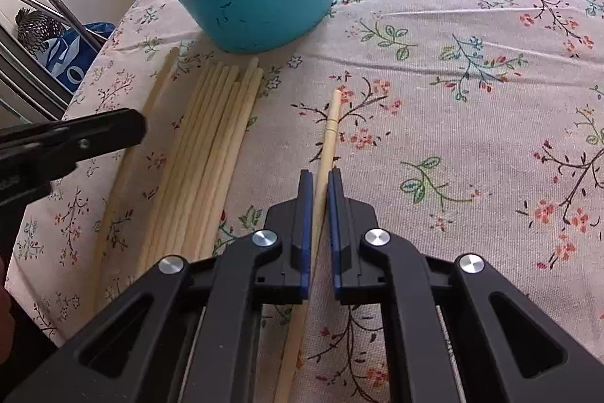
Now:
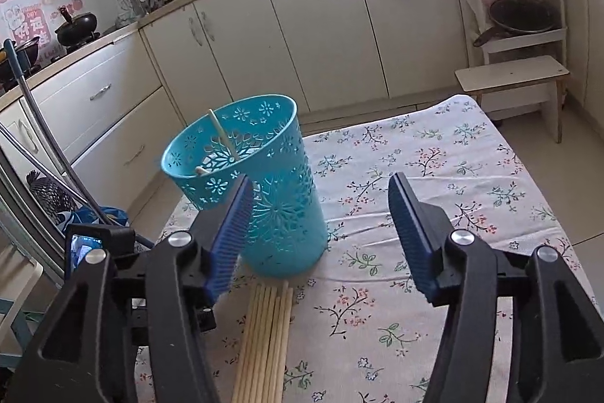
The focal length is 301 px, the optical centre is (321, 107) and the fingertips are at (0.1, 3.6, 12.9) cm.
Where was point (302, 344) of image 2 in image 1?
[261, 171]
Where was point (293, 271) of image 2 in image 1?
[269, 42]
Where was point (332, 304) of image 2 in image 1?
[323, 102]
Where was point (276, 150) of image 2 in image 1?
out of view
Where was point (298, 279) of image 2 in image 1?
[275, 55]
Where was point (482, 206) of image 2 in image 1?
[571, 6]
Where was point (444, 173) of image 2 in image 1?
out of view
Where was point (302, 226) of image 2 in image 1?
out of view
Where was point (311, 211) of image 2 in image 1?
out of view
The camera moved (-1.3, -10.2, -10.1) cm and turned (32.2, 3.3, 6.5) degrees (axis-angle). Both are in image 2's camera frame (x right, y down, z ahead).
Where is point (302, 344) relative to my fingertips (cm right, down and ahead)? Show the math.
In image 1: (261, 171)
Lens distortion: too large to triangulate
Estimated depth ≈ 20.2 cm
Right of the camera ≈ -1.6 cm
Down from the camera ≈ 20.7 cm
From the fingertips = (right, down, depth) − fingertips = (-1.6, 20.7, 20.2) − (0.1, 3.6, 12.9) = (-1.7, 17.1, 7.3) cm
Between the fingers? no
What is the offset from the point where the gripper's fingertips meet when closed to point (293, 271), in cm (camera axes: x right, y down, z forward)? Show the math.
In image 1: (269, 42)
Lens distortion: too large to triangulate
Estimated depth ≈ 27.4 cm
Right of the camera ≈ -2.8 cm
Down from the camera ≈ 16.8 cm
From the fingertips = (right, down, depth) − fingertips = (-2.8, 16.8, 27.4) − (0.1, 3.6, 12.9) = (-2.9, 13.2, 14.5) cm
Between the fingers? no
